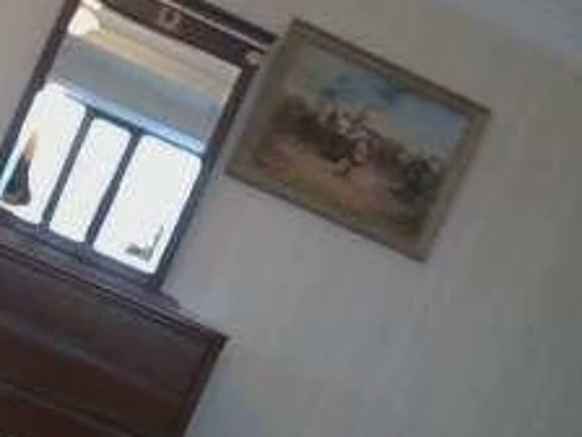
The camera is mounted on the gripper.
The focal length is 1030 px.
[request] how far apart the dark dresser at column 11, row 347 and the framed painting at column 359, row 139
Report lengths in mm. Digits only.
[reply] 1459
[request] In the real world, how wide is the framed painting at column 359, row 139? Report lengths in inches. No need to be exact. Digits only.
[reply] 33
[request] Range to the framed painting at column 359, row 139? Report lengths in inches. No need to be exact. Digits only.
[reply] 146
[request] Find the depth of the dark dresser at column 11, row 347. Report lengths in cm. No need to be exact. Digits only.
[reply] 316
